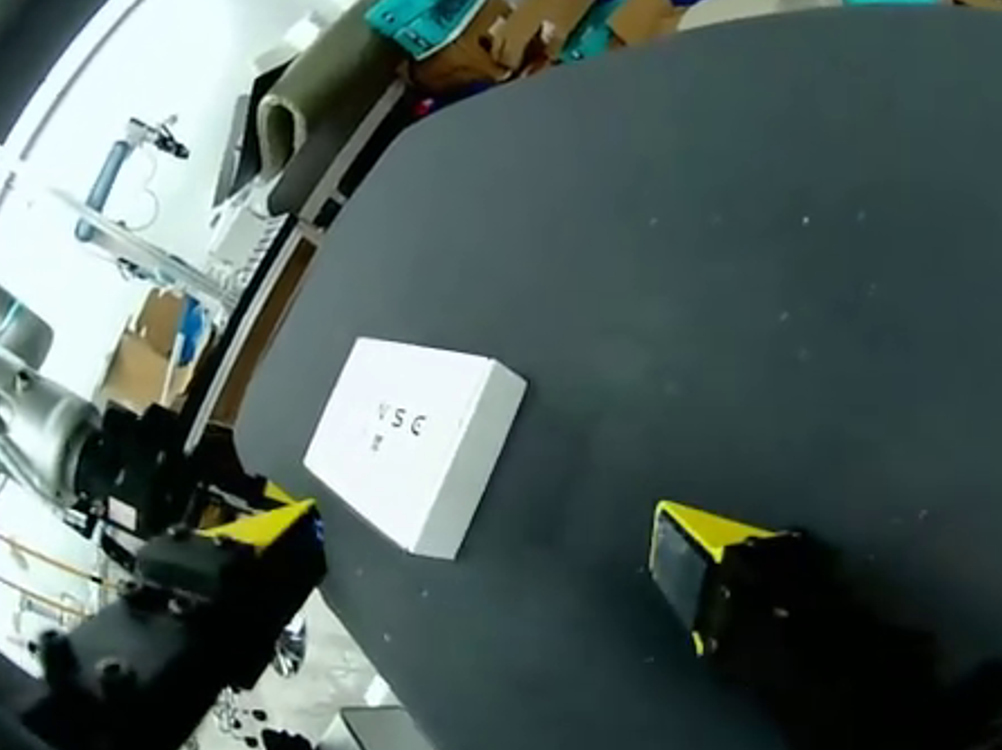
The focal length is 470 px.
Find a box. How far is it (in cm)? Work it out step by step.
Location: (412, 441)
Opposite edges: (372, 525), (446, 351)
Size in pixels = sqrt((446 - 372)^2 + (525 - 351)^2) = 189 px
True size ≈ 14.8 cm
Depth = focal length * true size / size in pixels = 470 * 14.8 / 189 = 36.8 cm
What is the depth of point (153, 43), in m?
2.22
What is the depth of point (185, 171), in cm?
257.5
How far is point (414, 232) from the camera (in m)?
0.62
